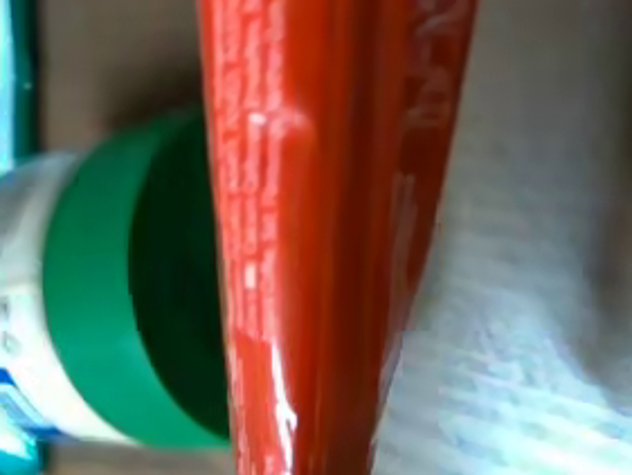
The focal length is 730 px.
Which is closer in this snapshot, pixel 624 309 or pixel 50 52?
pixel 624 309

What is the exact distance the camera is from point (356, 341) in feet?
0.233

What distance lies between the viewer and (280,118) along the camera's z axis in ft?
0.217

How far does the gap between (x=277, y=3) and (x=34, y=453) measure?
0.752 ft

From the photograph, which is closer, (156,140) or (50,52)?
(156,140)

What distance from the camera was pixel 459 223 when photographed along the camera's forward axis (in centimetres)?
15.0

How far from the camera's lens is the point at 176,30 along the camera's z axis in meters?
0.185

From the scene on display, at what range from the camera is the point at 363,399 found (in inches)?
2.88

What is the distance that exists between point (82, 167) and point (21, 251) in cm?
1.9

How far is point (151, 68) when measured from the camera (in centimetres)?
19.2

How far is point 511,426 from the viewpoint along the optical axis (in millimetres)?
150

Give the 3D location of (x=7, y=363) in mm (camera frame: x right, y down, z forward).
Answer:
(-59, 24, 135)

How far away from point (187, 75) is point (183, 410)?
0.316ft

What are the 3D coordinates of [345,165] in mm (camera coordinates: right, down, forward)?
(3, -6, 66)

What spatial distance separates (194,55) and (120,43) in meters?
0.028

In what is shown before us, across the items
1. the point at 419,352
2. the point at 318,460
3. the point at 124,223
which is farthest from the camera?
the point at 419,352

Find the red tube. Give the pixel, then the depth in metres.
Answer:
(329,192), 0.067 metres

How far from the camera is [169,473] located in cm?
21.8
